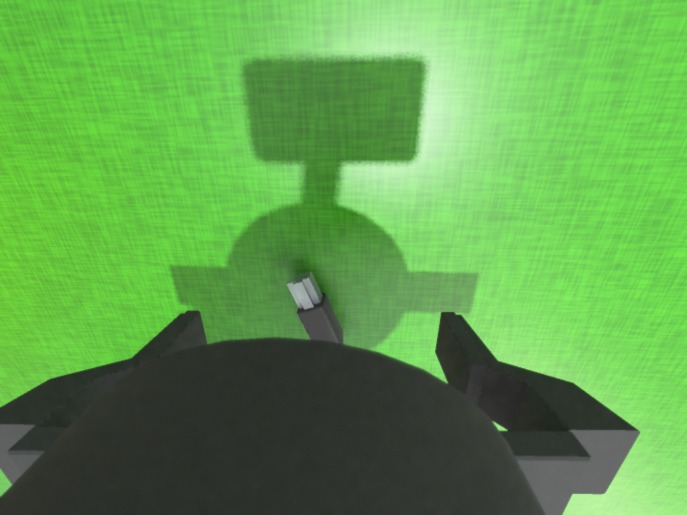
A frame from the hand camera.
Where along the depth axis is the plug at (315, 309), counting from the camera? 13.5 cm
distance camera the spot at (440, 129) 11.1 cm
Roughly how far is the spot at (395, 307) from the plug at (315, 309) in the actual scene? 4.3 cm
what is distance between the spot at (330, 339) and the spot at (108, 96) 14.1 cm
In the actual world, the spot at (614, 401) is how far from the spot at (150, 265)? 27.1 cm
